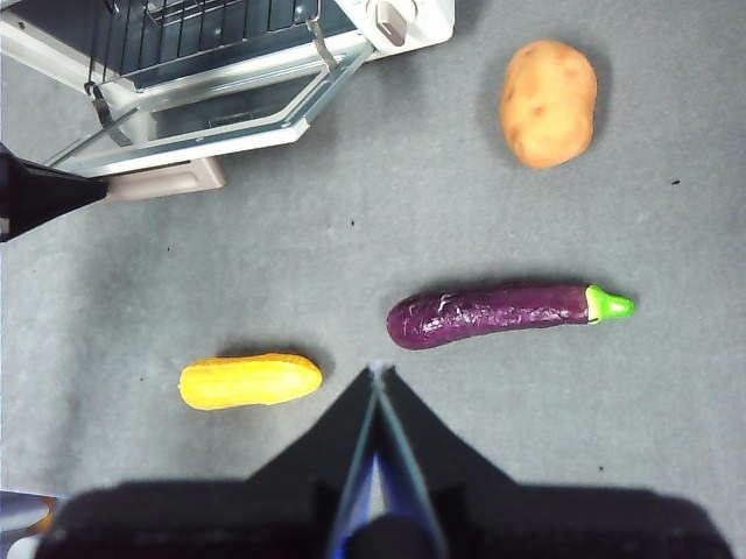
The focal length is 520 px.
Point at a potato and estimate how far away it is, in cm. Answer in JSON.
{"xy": [548, 104], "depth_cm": 35.3}
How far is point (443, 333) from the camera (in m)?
0.377
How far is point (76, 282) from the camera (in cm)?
60.2
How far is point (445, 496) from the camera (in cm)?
6.6
